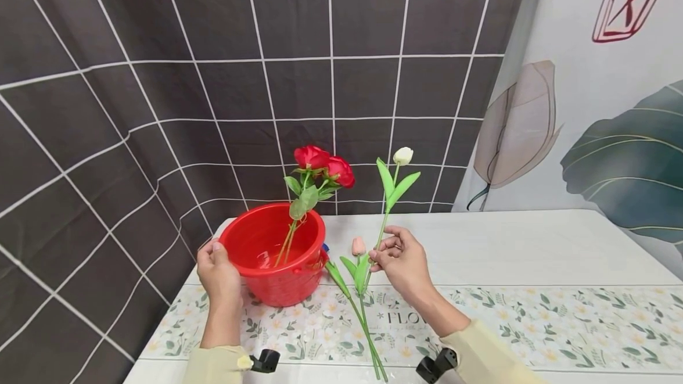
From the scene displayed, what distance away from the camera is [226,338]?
1.199ft

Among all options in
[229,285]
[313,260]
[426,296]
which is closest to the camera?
[426,296]

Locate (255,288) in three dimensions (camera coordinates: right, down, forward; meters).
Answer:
(-0.164, 0.205, 0.518)

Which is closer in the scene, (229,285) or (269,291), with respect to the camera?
(229,285)

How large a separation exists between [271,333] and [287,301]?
64 mm

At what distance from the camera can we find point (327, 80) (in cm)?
52.2

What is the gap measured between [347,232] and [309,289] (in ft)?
0.667

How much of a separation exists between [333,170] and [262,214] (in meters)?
0.177

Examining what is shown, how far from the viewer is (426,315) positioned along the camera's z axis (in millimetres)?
360

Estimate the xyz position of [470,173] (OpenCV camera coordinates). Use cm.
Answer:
(30.5, -4.9, 65.1)

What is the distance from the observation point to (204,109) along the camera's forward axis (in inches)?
21.57

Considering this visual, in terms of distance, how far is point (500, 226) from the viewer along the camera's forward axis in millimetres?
675

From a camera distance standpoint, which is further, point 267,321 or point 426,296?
point 267,321

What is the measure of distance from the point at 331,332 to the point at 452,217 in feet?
1.400

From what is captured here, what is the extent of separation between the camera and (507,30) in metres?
0.460

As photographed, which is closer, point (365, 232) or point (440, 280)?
point (440, 280)

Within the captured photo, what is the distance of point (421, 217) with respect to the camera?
0.720 m

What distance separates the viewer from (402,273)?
1.255ft

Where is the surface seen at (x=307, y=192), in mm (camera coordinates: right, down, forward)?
(-67, 2, 535)

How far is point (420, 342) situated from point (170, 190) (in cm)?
61.2

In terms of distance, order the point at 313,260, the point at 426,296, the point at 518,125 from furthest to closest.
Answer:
the point at 518,125 > the point at 313,260 > the point at 426,296

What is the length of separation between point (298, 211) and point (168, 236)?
0.296 metres

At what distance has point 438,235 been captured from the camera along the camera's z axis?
0.668 meters
